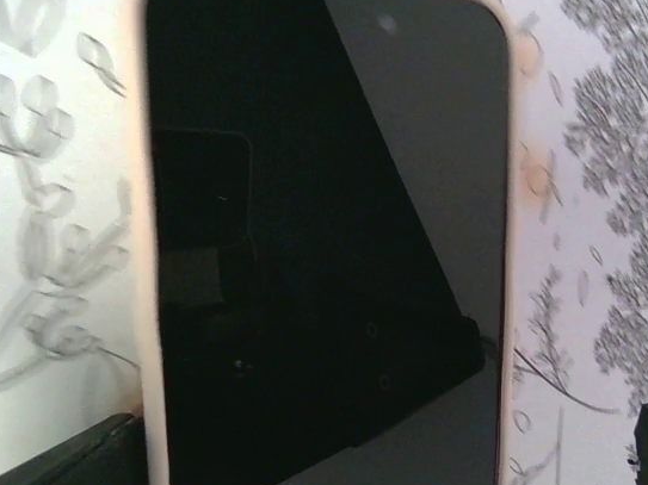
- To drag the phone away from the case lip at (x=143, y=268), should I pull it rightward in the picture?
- yes
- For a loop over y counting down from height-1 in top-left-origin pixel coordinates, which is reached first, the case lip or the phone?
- the case lip
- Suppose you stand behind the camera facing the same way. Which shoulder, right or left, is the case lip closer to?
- left
